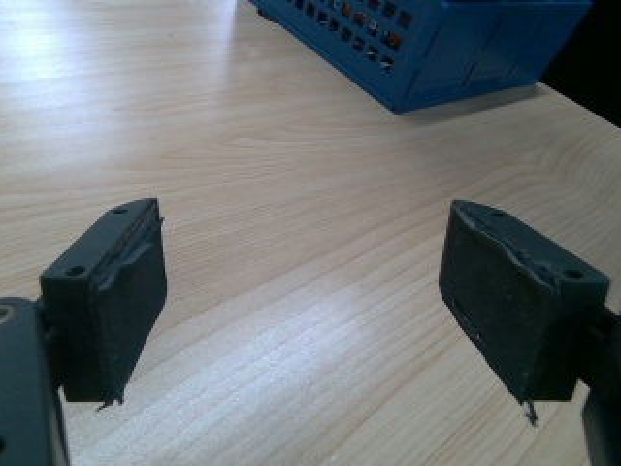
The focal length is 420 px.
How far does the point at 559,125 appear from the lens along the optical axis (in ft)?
1.42

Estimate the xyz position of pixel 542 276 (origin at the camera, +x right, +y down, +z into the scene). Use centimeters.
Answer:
(4.2, 0.8, 7.9)

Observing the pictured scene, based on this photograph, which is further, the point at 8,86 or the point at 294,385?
the point at 8,86

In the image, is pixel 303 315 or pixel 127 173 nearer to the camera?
pixel 303 315

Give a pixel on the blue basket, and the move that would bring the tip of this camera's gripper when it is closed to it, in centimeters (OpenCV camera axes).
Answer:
(437, 39), offset (9.9, -14.1, 21.6)

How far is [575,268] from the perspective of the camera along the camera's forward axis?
7.8 cm

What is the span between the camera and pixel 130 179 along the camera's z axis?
22.5cm

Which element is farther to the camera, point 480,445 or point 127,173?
point 127,173

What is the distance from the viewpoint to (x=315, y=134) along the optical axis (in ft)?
1.00

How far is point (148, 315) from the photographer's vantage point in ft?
0.30

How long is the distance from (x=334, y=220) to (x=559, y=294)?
0.574 feet

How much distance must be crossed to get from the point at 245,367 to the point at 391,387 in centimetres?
6.3

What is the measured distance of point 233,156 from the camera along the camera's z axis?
0.863 ft

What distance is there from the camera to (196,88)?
306mm

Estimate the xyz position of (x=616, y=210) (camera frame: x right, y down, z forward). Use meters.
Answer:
(0.235, -0.017, 0.343)

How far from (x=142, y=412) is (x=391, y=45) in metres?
0.32

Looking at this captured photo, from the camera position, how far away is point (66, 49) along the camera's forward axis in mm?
296

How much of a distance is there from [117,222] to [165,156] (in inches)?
6.78
